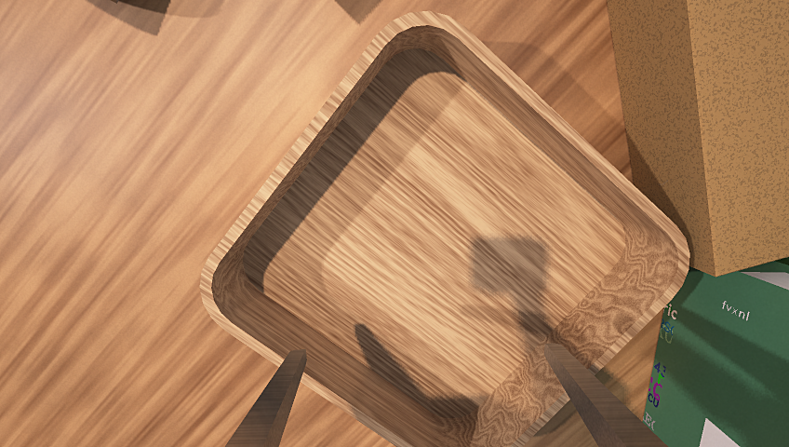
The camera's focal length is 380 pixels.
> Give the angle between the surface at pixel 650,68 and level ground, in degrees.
Roughly 90 deg
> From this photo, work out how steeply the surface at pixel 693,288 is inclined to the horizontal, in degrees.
Roughly 90 deg
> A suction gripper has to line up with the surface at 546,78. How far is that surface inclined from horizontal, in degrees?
Roughly 0 deg
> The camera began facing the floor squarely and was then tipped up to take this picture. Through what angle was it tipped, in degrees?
Roughly 12 deg
